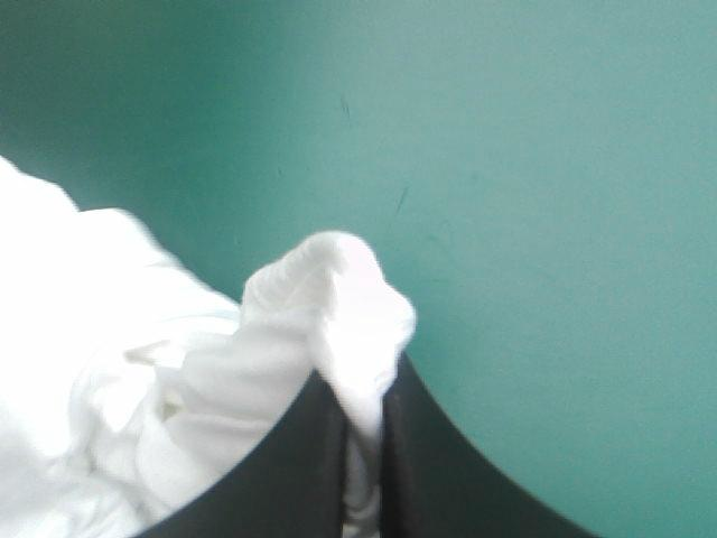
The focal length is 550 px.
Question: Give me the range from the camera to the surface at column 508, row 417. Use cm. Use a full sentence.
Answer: The surface at column 508, row 417 lies at roughly 28.8 centimeters from the camera.

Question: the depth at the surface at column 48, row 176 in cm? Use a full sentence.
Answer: The distance from the camera to the surface at column 48, row 176 is 29.7 centimeters.

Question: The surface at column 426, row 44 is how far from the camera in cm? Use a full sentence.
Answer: Seen from the camera, the surface at column 426, row 44 lies at a depth of 29.0 centimeters.

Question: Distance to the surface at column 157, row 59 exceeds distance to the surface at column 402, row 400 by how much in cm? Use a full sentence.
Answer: The surface at column 157, row 59 is more remote from the camera than the surface at column 402, row 400 by 20.1 centimeters.

